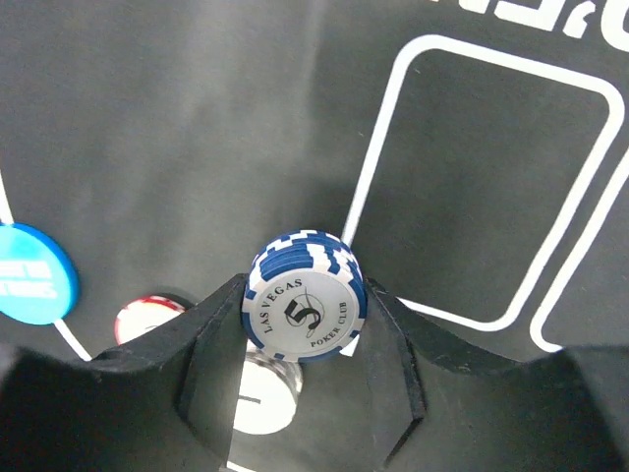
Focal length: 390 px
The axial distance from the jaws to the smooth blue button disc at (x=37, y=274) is 15 mm.
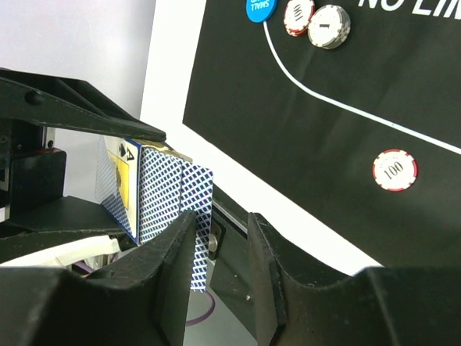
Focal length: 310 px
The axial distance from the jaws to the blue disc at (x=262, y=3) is 339 mm.
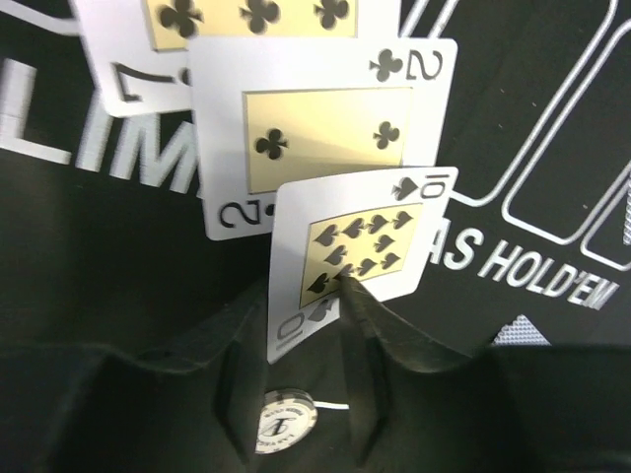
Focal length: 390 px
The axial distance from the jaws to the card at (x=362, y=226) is 11 mm.
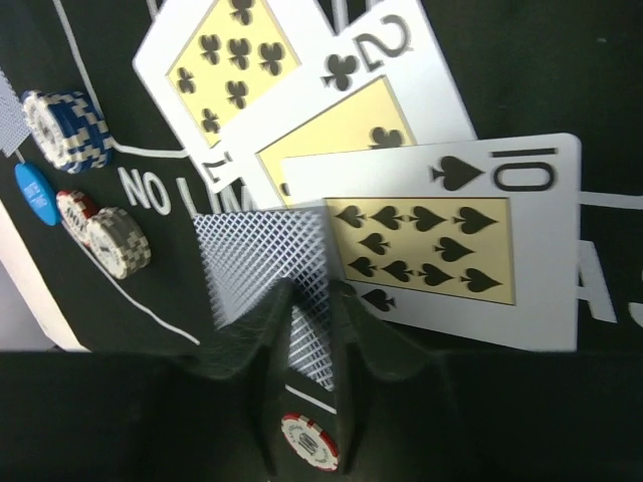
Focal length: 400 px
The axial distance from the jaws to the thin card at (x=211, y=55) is 52 mm.
